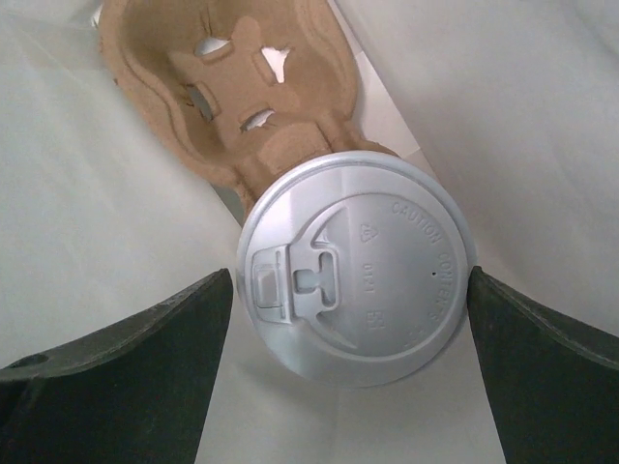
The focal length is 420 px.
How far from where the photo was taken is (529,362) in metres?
0.092

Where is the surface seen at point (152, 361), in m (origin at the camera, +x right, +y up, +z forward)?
(-0.033, -0.028, 0.093)

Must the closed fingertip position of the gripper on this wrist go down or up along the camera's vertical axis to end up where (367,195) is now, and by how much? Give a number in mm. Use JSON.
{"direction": "up", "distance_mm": 29}

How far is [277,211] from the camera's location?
0.135 meters

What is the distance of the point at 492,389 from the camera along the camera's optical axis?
11.6 cm

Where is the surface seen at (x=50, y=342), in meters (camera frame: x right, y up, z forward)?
(-0.143, -0.062, 0.247)

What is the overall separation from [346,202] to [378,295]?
0.032m

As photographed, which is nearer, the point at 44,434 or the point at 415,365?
the point at 44,434

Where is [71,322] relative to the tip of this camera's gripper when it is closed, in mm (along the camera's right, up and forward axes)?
(-148, -34, 101)

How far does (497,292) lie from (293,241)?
0.210ft

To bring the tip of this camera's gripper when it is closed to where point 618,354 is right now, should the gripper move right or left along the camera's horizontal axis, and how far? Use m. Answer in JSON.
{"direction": "right", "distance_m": 0.043}

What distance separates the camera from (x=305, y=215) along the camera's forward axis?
13.5 centimetres

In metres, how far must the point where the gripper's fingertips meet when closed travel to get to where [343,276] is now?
0.014

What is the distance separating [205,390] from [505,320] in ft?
0.287

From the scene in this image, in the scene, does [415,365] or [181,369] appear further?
[415,365]

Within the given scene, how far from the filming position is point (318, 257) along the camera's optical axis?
13.5 centimetres

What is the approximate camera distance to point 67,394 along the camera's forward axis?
67mm

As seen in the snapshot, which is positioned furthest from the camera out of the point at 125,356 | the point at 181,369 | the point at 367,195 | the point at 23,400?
the point at 367,195

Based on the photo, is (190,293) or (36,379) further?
(190,293)

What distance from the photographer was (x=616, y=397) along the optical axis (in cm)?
6.1

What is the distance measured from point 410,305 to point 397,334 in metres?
0.011

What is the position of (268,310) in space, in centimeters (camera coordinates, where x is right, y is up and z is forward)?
(-1.3, -2.5, 13.7)

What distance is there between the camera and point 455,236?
0.133 m

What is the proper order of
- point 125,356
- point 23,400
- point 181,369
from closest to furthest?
point 23,400 < point 125,356 < point 181,369

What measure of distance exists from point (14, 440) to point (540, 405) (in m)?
0.095

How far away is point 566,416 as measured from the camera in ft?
0.249
